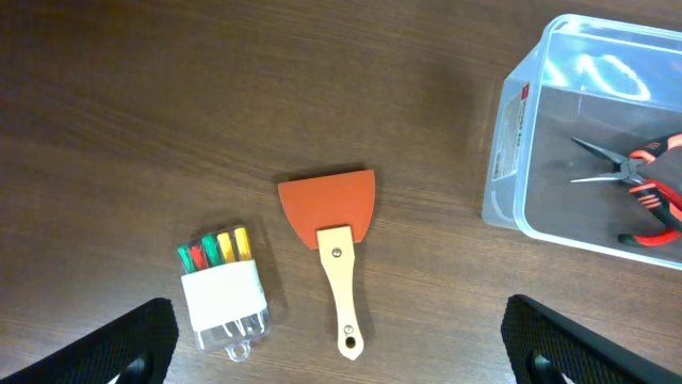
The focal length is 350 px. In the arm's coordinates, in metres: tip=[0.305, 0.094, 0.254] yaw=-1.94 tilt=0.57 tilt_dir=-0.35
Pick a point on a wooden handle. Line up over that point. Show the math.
Wooden handle: at (335, 239)
Spot straight below the gripper: (343, 255)
Gap right in the picture ~ -0.007 m
Gap up in the picture ~ 0.015 m
Picture right, in the arm's axes = (cos(yaw), sin(yaw)) = (cos(-1.94), sin(-1.94)) = (-0.361, -0.933)
Picture up, in the arm's axes = (-sin(yaw), cos(yaw)) = (0.933, -0.361)
Move = gap right * picture right + gap up * picture up = -0.007 * (-0.361, -0.933) + 0.015 * (0.933, -0.361) = (0.017, 0.001) m
Target = tip + move = (0.305, 0.094) + (0.017, 0.001) = (0.322, 0.095) m
Length of the move = sqrt(0.017**2 + 0.001**2) = 0.017 m
Lined up already (within 0.02 m)? 0.017 < 0.02, so yes
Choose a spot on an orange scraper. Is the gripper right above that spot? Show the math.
Orange scraper: at (327, 203)
Spot straight below the gripper: (343, 255)
Gap right in the picture ~ -0.016 m
Gap up in the picture ~ 0.052 m
Picture right, in the arm's axes = (cos(yaw), sin(yaw)) = (cos(-1.94), sin(-1.94)) = (-0.361, -0.933)
Picture up, in the arm's axes = (-sin(yaw), cos(yaw)) = (0.933, -0.361)
Move = gap right * picture right + gap up * picture up = -0.016 * (-0.361, -0.933) + 0.052 * (0.933, -0.361) = (0.054, -0.004) m
Target = tip + move = (0.305, 0.094) + (0.054, -0.004) = (0.359, 0.090) m
Length of the move = sqrt(0.054**2 + (-0.004)**2) = 0.054 m
Lined up (within 0.02 m)? 0.054 >= 0.02, so no
